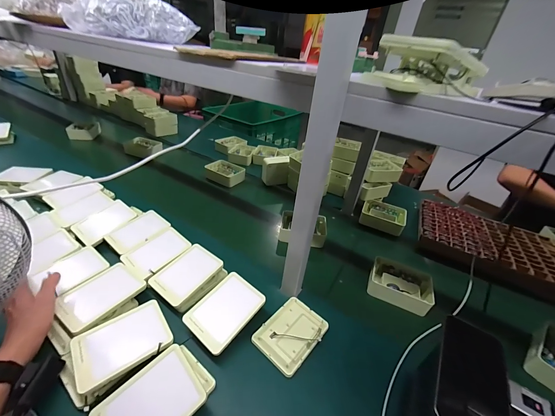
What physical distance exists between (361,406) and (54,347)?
0.538m

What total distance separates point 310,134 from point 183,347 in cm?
43.4

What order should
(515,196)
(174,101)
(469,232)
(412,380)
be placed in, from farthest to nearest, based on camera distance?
(174,101)
(515,196)
(469,232)
(412,380)

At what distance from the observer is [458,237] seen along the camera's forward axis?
2.537 ft

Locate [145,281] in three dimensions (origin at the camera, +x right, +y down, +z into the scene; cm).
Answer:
(-27.7, 15.3, 51.9)

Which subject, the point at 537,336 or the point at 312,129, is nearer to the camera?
the point at 312,129

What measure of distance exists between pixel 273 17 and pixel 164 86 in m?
1.405

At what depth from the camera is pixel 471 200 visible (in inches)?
78.51

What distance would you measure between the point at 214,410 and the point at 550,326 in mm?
711

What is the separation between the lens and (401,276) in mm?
654

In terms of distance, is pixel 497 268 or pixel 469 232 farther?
pixel 469 232

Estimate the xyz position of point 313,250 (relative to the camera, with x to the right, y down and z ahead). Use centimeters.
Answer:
(11.1, 12.9, 76.0)

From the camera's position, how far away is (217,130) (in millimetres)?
1449

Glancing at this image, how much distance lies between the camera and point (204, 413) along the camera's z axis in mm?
385

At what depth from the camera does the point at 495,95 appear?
33.8cm

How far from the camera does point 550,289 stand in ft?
2.206

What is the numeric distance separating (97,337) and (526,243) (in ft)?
3.798

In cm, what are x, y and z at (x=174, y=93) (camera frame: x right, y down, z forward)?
(-75.6, -84.1, 182.6)

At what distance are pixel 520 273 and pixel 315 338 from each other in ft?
2.046

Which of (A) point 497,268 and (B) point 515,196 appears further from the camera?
(B) point 515,196

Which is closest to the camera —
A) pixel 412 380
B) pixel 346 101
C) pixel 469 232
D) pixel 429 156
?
pixel 346 101

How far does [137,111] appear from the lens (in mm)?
1353

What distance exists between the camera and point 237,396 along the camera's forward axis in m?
0.409
